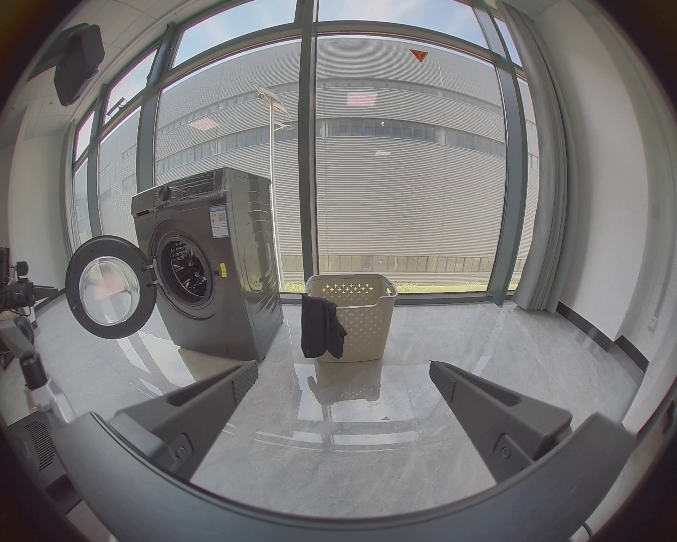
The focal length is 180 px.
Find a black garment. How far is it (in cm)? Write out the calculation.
Position in the image: (322, 325)
Endpoints: (301, 325), (342, 326)
Size in pixels = √((342 − 301)² + (326 − 325)²) = 41 px
Real size ≈ 16.2 cm
Depth = focal length × real size / size in pixels = 180 × 16.2 / 41 = 71.1 cm
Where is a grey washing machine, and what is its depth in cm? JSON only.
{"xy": [211, 260], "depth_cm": 60.1}
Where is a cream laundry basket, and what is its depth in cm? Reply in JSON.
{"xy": [357, 314], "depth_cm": 69.9}
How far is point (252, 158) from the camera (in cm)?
104.8
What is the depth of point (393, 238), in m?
1.18
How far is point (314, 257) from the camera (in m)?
1.17
